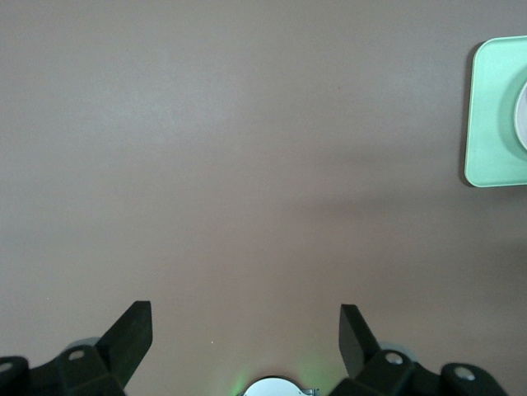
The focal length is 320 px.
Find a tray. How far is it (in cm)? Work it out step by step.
Pixel: (496, 156)
Edges: (496, 39), (496, 186)
Span in pixels = 186 − 39 = 147 px
Actual span ≈ 26.7 cm
Distance = focal length × actual span ÷ span in pixels = 320 × 26.7 ÷ 147 = 58.1 cm
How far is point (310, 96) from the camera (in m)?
0.591
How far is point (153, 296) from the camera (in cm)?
69.2
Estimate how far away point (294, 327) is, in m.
0.703
